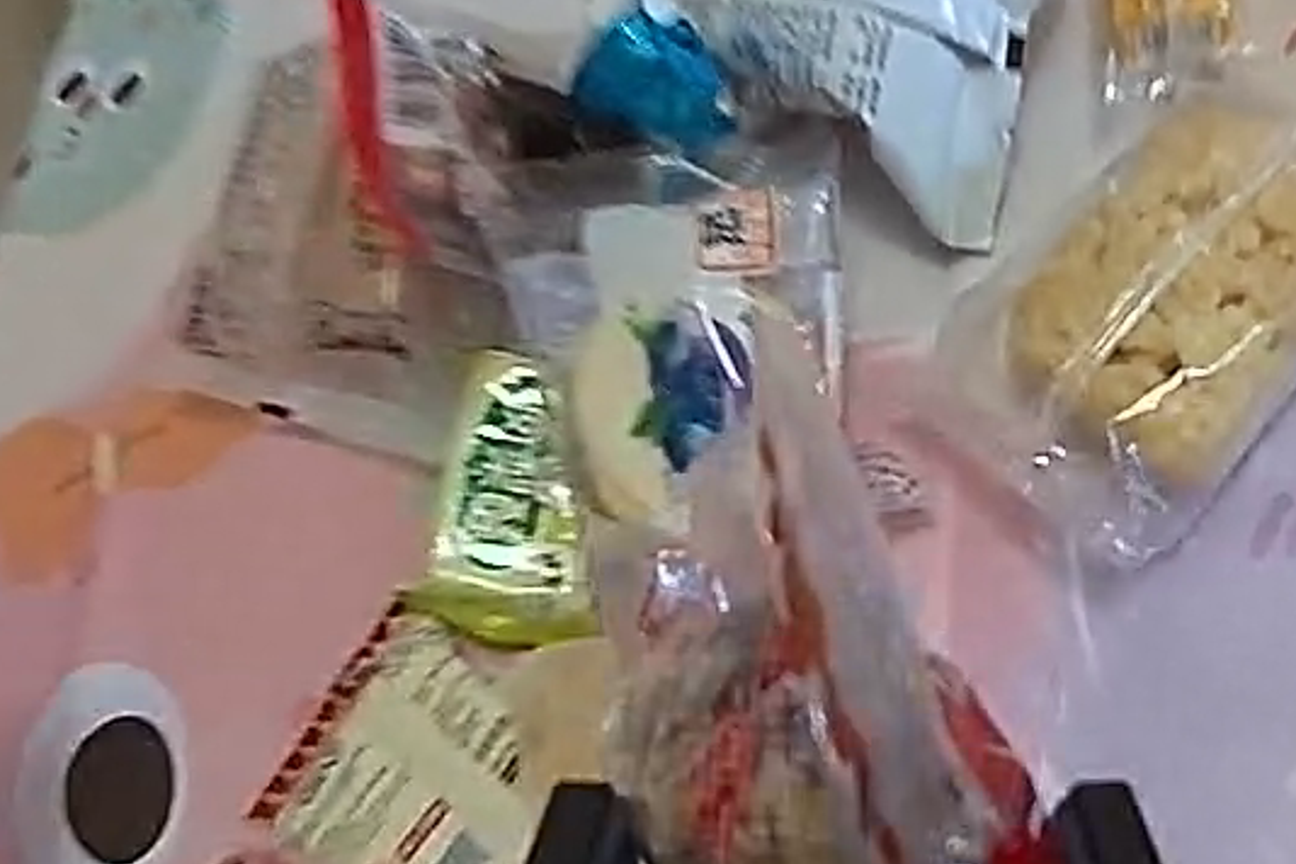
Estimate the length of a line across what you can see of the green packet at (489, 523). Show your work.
Physical span ≈ 6.6 cm
Endpoints: (469, 362), (505, 646)
Apparent span = √((505 − 469)² + (646 − 362)²) = 286 px
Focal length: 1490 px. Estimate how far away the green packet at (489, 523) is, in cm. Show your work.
Depth = focal length × physical span / apparent span = 1490 × 6.6 / 286 = 34.4 cm
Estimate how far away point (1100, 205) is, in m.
0.308
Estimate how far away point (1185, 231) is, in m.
0.293
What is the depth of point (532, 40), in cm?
40.3
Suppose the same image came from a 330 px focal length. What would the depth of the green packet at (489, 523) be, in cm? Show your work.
Depth = focal length × physical span / apparent span = 330 × 6.6 / 286 = 7.6 cm
